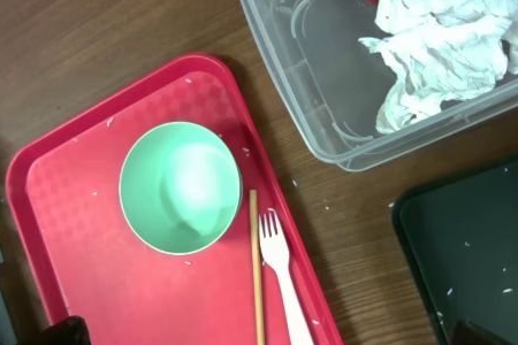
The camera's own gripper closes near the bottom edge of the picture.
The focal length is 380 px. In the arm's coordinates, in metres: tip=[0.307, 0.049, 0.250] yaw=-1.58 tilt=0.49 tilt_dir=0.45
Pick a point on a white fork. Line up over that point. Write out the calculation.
White fork: at (275, 251)
Going straight down, the gripper lands at: (334, 239)
Offset right in the picture ≈ -0.054 m
Offset up in the picture ≈ -0.012 m
Picture right, in the arm's axes = (cos(yaw), sin(yaw)) = (cos(-1.58), sin(-1.58)) = (-0.009, -1.000)
Picture up, in the arm's axes = (-sin(yaw), cos(yaw)) = (1.000, -0.009)
Move = offset right × picture right + offset up × picture up = -0.054 × (-0.009, -1.000) + (-0.012) × (1.000, -0.009) = (-0.012, 0.054) m
Target = tip + move = (0.307, 0.049) + (-0.012, 0.054) = (0.295, 0.103) m
Distance to move = √((-0.012)² + 0.054²) = 0.055 m
Lined up before moving (within 0.02 m)? 0.055 ≥ 0.02, so no
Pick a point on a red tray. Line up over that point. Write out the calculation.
Red tray: at (162, 304)
Going straight down, the gripper lands at: (334, 239)
Offset right in the picture ≈ -0.177 m
Offset up in the picture ≈ -0.075 m
Picture right, in the arm's axes = (cos(yaw), sin(yaw)) = (cos(-1.58), sin(-1.58)) = (-0.009, -1.000)
Picture up, in the arm's axes = (-sin(yaw), cos(yaw)) = (1.000, -0.009)
Move = offset right × picture right + offset up × picture up = -0.177 × (-0.009, -1.000) + (-0.075) × (1.000, -0.009) = (-0.073, 0.178) m
Target = tip + move = (0.307, 0.049) + (-0.073, 0.178) = (0.234, 0.227) m
Distance to move = √((-0.073)² + 0.178²) = 0.192 m
Lined up before moving (within 0.02 m)? 0.192 ≥ 0.02, so no
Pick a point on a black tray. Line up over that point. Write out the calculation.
Black tray: at (464, 216)
Going straight down, the gripper lands at: (334, 239)
Offset right in the picture ≈ 0.111 m
Offset up in the picture ≈ 0.023 m
Picture right, in the arm's axes = (cos(yaw), sin(yaw)) = (cos(-1.58), sin(-1.58)) = (-0.009, -1.000)
Picture up, in the arm's axes = (-sin(yaw), cos(yaw)) = (1.000, -0.009)
Move = offset right × picture right + offset up × picture up = 0.111 × (-0.009, -1.000) + 0.023 × (1.000, -0.009) = (0.022, -0.111) m
Target = tip + move = (0.307, 0.049) + (0.022, -0.111) = (0.329, -0.062) m
Distance to move = √(0.022² + (-0.111)²) = 0.113 m
Lined up before moving (within 0.02 m)? 0.113 ≥ 0.02, so no
